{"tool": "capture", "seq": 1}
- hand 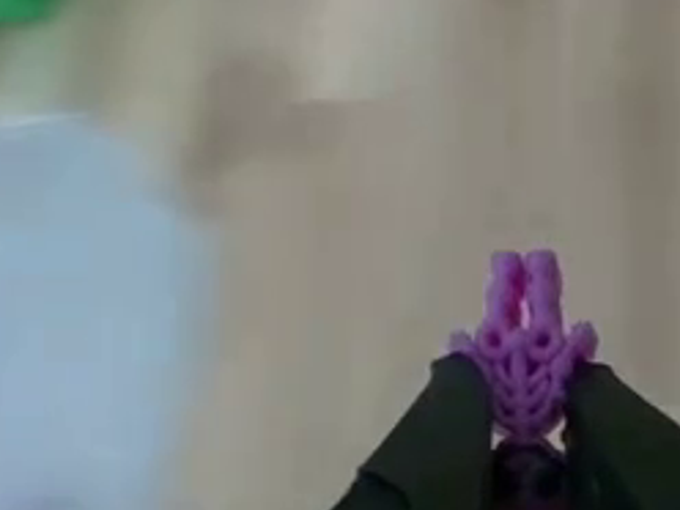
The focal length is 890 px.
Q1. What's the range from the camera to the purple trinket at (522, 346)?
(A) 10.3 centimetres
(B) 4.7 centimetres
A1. (A)

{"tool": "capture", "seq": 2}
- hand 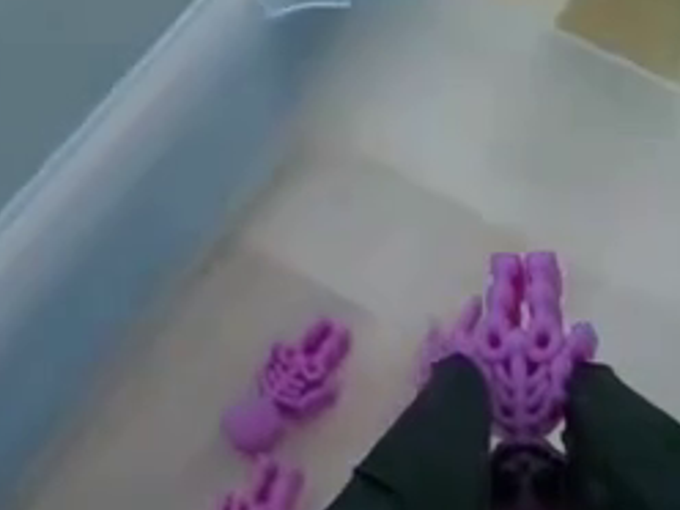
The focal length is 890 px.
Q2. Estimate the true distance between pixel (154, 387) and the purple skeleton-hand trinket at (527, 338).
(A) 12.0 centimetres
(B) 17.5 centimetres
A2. (A)

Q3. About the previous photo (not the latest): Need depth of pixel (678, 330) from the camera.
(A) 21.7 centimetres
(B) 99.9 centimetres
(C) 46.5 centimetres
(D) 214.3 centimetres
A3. (A)

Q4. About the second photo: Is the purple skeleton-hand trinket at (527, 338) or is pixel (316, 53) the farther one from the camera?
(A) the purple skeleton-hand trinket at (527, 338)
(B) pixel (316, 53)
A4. (B)

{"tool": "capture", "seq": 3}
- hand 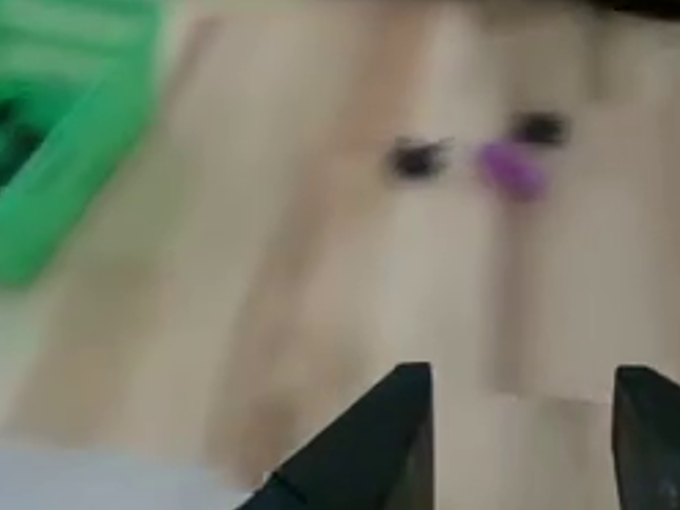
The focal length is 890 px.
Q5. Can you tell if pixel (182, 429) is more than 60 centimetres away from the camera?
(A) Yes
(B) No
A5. (B)

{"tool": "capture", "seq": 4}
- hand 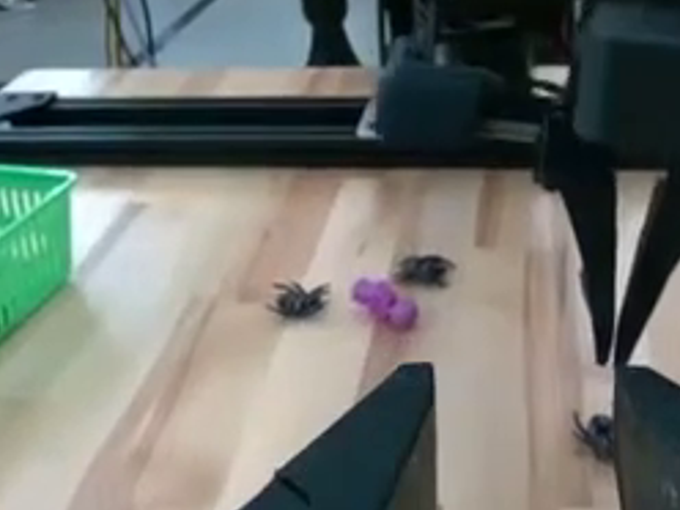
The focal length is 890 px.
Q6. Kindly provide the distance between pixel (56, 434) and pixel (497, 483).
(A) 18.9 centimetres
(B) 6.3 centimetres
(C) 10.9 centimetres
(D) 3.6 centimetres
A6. (A)

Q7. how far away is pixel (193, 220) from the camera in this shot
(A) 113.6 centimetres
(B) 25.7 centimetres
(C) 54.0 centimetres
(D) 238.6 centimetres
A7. (C)

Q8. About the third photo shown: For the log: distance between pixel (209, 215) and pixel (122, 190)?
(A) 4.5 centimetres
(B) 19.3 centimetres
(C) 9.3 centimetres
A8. (A)

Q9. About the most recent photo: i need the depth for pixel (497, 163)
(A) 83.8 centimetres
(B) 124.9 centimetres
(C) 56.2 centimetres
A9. (C)

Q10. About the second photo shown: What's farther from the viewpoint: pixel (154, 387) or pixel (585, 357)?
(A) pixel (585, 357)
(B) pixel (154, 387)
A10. (B)

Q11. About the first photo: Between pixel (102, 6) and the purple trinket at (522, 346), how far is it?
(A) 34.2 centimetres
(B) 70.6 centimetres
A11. (A)

